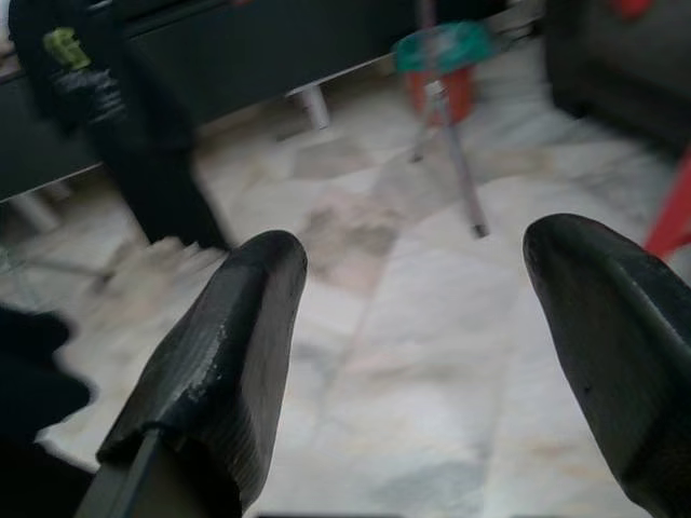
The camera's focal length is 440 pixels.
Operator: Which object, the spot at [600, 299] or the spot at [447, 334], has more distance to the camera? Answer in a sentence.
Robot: When the spot at [600, 299] and the spot at [447, 334] are compared by camera distance, the farther is the spot at [447, 334].
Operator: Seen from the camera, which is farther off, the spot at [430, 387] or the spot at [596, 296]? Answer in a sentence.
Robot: Measured from the camera, the farther of the spot at [430, 387] and the spot at [596, 296] is the spot at [430, 387].
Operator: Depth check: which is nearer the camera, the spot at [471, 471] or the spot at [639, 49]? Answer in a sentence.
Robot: Between the spot at [471, 471] and the spot at [639, 49], the one more in the foreground is the spot at [471, 471].
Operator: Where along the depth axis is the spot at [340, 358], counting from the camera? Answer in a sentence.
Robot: In camera coordinates, the spot at [340, 358] has a depth of 0.912 m.
